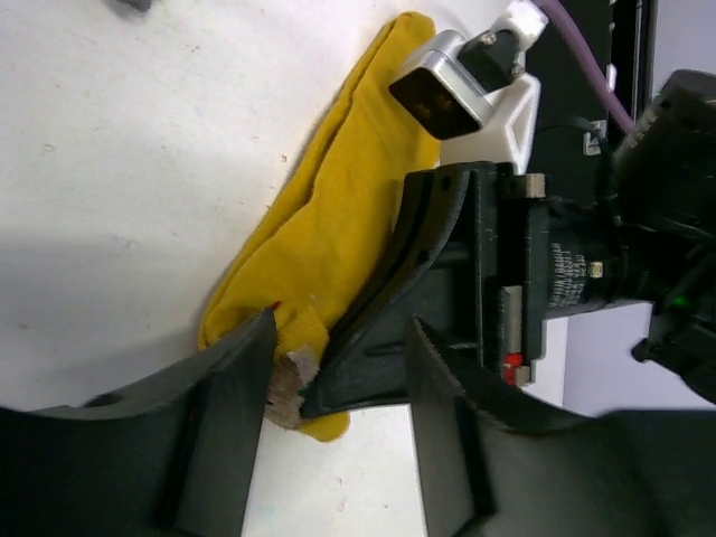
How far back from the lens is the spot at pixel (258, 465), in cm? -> It's about 18.7 centimeters away.
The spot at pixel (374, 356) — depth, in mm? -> The spot at pixel (374, 356) sits about 188 millimeters away.
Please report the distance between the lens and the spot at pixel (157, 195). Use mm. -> Depth: 143 millimeters.
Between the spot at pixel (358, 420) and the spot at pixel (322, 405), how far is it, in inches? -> Just about 2.7 inches.
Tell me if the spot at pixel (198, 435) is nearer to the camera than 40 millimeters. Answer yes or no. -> No
